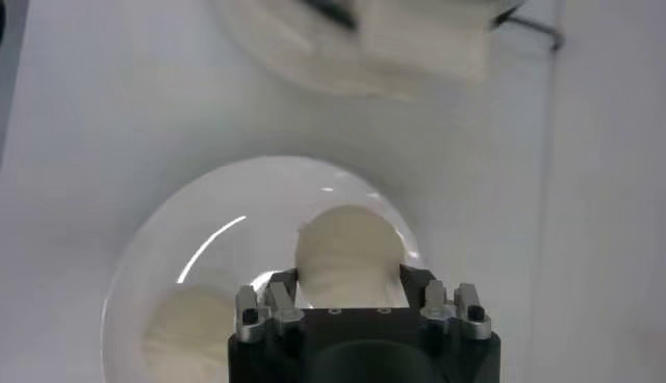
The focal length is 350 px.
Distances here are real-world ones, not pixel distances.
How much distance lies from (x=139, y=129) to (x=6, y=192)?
110 mm

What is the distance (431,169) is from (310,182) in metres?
0.151

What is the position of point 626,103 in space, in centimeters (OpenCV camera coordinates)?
(43.6, -13.8, 51.5)

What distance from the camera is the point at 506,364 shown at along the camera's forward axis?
0.440 m

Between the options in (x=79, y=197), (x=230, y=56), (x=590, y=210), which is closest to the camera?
(x=79, y=197)

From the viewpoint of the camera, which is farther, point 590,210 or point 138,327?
point 590,210

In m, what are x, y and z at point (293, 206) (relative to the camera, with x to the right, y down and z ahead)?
(-0.043, 0.011, 0.347)

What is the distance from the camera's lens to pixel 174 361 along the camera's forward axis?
0.310 metres

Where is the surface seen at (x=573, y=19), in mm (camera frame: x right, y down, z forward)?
(335, -249, 484)

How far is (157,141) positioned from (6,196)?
4.73 inches

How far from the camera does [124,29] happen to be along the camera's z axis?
30.6 cm

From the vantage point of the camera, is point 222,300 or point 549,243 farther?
point 549,243

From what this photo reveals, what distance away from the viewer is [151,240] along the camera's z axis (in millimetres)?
297

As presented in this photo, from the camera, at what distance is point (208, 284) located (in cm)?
32.2

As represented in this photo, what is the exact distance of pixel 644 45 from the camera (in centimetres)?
53.0

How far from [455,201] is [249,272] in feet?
0.828

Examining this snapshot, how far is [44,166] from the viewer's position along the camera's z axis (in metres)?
0.285

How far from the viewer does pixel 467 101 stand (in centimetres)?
42.6

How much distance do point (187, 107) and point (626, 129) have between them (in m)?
0.606

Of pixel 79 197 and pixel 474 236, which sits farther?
pixel 474 236

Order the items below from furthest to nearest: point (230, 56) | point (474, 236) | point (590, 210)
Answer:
point (590, 210), point (474, 236), point (230, 56)

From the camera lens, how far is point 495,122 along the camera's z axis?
43.9cm

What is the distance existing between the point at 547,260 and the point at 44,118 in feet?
1.886
